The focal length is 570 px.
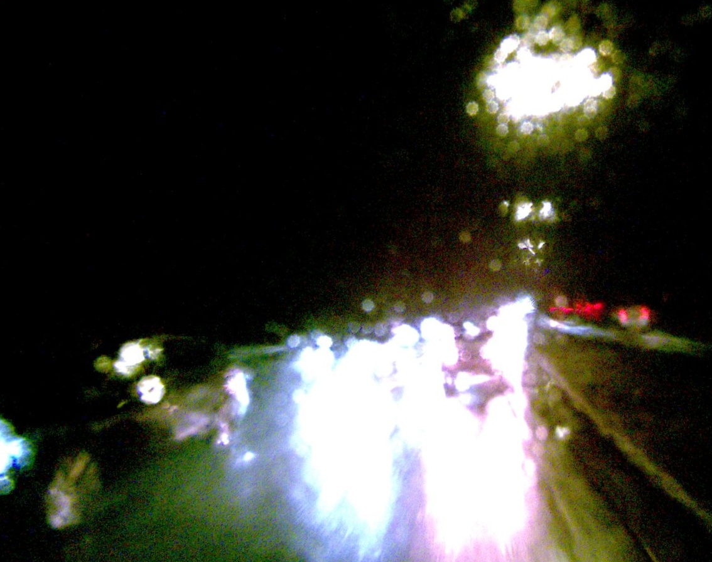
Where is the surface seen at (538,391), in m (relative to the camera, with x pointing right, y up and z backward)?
(3.70, -2.24, -11.10)

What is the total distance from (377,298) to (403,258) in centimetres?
1209

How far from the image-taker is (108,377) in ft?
19.6

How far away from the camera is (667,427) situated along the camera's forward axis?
21.0 feet

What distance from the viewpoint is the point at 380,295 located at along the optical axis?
2487 inches

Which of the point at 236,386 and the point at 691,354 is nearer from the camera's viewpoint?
the point at 236,386

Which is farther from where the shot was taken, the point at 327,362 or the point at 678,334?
the point at 327,362

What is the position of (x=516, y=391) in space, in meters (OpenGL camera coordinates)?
(3.26, -2.23, -11.19)

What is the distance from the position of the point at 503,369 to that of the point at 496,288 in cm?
190

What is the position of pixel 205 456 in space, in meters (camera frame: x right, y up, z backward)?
(-1.75, -2.09, -7.11)

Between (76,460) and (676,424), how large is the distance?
637 centimetres

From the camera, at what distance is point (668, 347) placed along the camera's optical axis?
1036 cm

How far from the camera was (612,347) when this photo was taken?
15.0m

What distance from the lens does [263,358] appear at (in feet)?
82.7

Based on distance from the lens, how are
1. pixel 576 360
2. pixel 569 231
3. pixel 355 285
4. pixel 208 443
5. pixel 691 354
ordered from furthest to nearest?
pixel 355 285 > pixel 569 231 > pixel 576 360 > pixel 691 354 > pixel 208 443

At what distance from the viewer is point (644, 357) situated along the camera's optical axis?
11.0m

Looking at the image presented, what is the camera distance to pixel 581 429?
7.19m

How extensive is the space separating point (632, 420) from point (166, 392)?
5.85m

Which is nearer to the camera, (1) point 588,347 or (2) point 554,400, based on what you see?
(2) point 554,400

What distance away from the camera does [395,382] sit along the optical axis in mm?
14496

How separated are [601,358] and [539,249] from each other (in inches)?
1486

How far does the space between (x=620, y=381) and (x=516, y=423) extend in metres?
3.35

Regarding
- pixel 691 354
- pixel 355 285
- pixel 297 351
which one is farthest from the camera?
pixel 355 285
